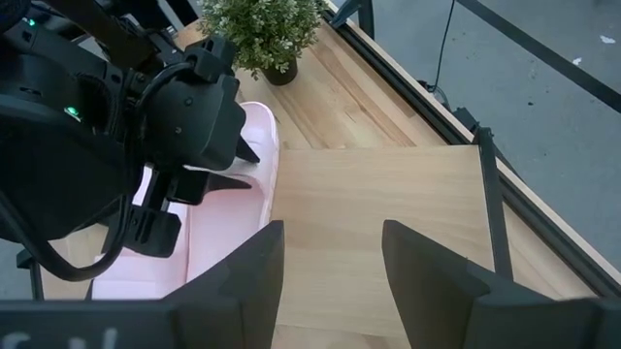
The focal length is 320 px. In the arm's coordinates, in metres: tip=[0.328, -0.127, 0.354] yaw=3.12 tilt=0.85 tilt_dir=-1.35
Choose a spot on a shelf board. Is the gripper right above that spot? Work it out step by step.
Shelf board: at (330, 204)
Going straight down, the gripper lands at: (378, 295)
Offset right in the image ≈ -0.044 m
Offset up in the image ≈ 0.097 m
Image right, in the arm's axes = (cos(yaw), sin(yaw)) = (cos(3.12), sin(3.12)) = (-1.000, 0.022)
Image up, in the arm's axes = (-sin(yaw), cos(yaw)) = (-0.022, -1.000)
Move = offset right * image right + offset up * image up = -0.044 * (-1.000, 0.022) + 0.097 * (-0.022, -1.000) = (0.042, -0.098) m
Goal = tip + move = (0.328, -0.127) + (0.042, -0.098) = (0.370, -0.225) m
Length of the move = sqrt(0.042^2 + (-0.098)^2) = 0.107 m
Lined up (within 0.02 m)? 0.107 >= 0.02, so no
